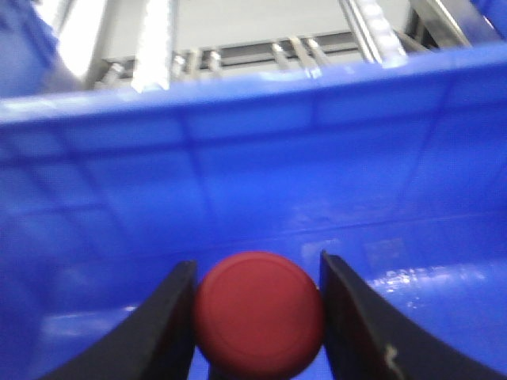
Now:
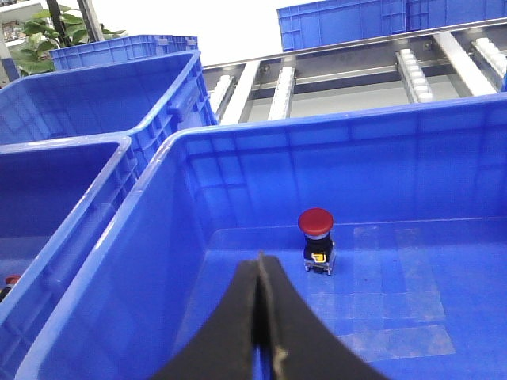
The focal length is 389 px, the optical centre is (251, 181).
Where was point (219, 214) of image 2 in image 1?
[65, 247]
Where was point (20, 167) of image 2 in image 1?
out of view
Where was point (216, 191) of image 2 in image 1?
[46, 217]
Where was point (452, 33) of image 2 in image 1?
out of view
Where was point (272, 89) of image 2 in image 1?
out of view
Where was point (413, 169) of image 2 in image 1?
[414, 163]
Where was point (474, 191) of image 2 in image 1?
[492, 184]
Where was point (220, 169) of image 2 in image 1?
[44, 185]
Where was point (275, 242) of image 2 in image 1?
hidden
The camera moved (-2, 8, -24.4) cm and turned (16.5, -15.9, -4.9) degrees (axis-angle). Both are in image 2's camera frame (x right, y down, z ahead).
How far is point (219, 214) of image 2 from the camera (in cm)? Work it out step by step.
In image 1: (65, 247)
Lens distortion: small
Corrected for the turn = (65, 247) rotated by (-16.5, 15.9, 4.9) degrees = (166, 348)
Parallax in y = 348 - 214 = 134 px
Pixels from centre = 348 - 181 = 167 px
Depth = (focal length · move down - pixels from centre · move ahead) / parallax = (389 · 8 - 167 · (-24.4)) / 134 = (3112 - (-4074.8)) / 134 = 7186.8 / 134 = 53.6 cm
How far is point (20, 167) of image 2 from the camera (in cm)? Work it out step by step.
In image 1: out of view, so can't triangulate
Depth ≈ 54.6 cm
